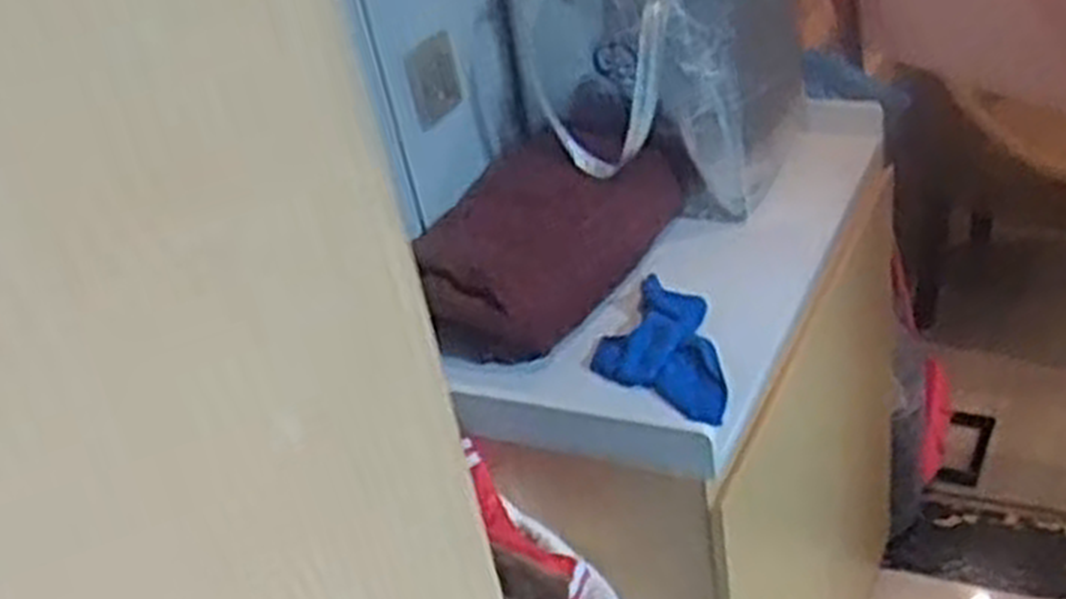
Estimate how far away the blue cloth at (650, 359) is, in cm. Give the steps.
Edges: (596, 346), (726, 410)
Actual size ≈ 16.5 cm
Size in the image = √((726 − 596)² + (410 − 346)²) = 145 px
Focal length ≈ 1180 px
Depth = focal length × actual size ÷ size in the image = 1180 × 16.5 ÷ 145 = 134.3 cm
